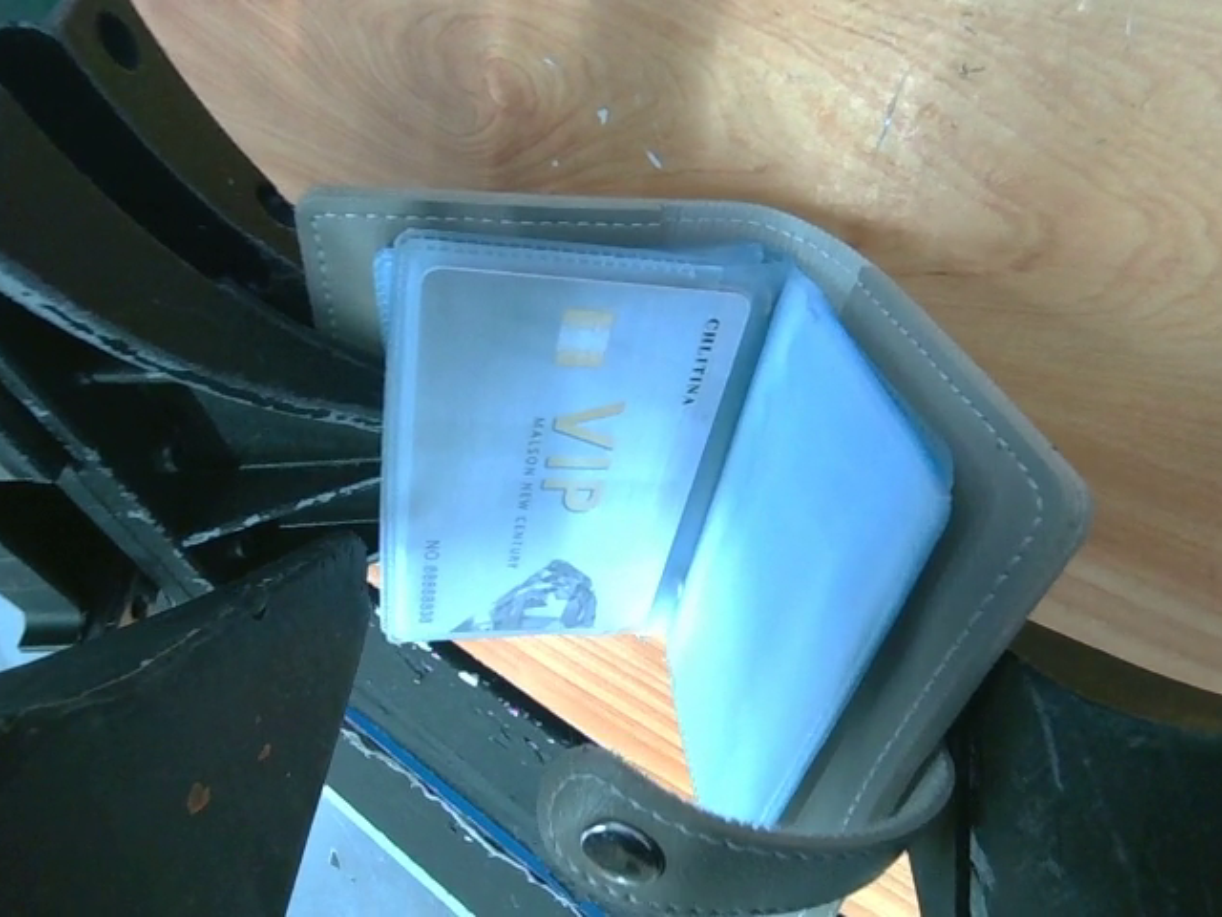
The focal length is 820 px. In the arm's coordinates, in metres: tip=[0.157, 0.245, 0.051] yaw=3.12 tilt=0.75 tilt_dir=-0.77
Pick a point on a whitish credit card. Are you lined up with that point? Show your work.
Whitish credit card: at (558, 373)
Where the gripper would land if it went straight down: (656, 521)
Error right in the picture ≈ -0.005 m
Error up in the picture ≈ 0.035 m
Picture right, in the arm's axes = (cos(yaw), sin(yaw)) = (cos(3.12), sin(3.12)) = (-1.000, 0.022)
Picture up, in the arm's axes = (-sin(yaw), cos(yaw)) = (-0.022, -1.000)
Move = error right × picture right + error up × picture up = -0.005 × (-1.000, 0.022) + 0.035 × (-0.022, -1.000) = (0.004, -0.035) m
New position = tip + move = (0.157, 0.245) + (0.004, -0.035) = (0.161, 0.210) m
Length of the move = √(0.004² + (-0.035)²) = 0.035 m
Lined up (within 0.02 m)? 0.035 ≥ 0.02, so no
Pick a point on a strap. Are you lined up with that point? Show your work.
Strap: at (648, 854)
Where the gripper would land if it went straight down: (656, 521)
Error right in the picture ≈ 0.047 m
Error up in the picture ≈ 0.008 m (measured parallel to the ground, though from here the point appears below the landing spot)
Picture right, in the arm's axes = (cos(yaw), sin(yaw)) = (cos(3.12), sin(3.12)) = (-1.000, 0.022)
Picture up, in the arm's axes = (-sin(yaw), cos(yaw)) = (-0.022, -1.000)
Move = error right × picture right + error up × picture up = 0.047 × (-1.000, 0.022) + 0.008 × (-0.022, -1.000) = (-0.047, -0.007) m
New position = tip + move = (0.157, 0.245) + (-0.047, -0.007) = (0.110, 0.238) m
Length of the move = √((-0.047)² + (-0.007)²) = 0.048 m
Lined up (within 0.02 m)? 0.048 ≥ 0.02, so no
